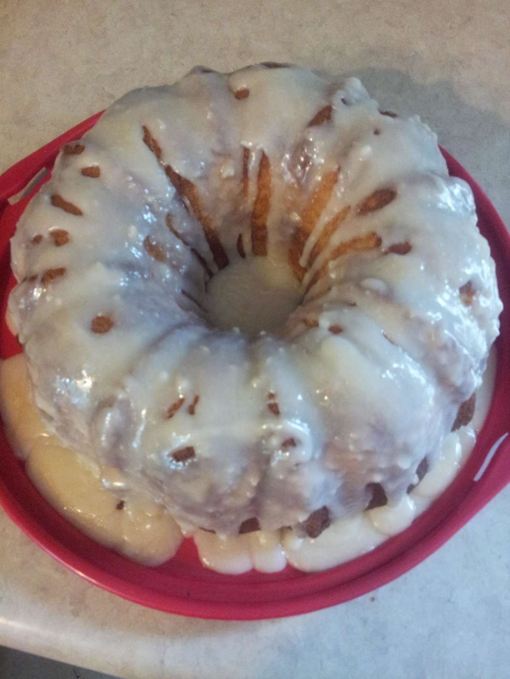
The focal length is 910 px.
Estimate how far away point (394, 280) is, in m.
0.445
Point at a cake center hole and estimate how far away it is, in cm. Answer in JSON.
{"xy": [252, 295], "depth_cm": 53.3}
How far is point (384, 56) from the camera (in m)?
0.666
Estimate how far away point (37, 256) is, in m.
0.463
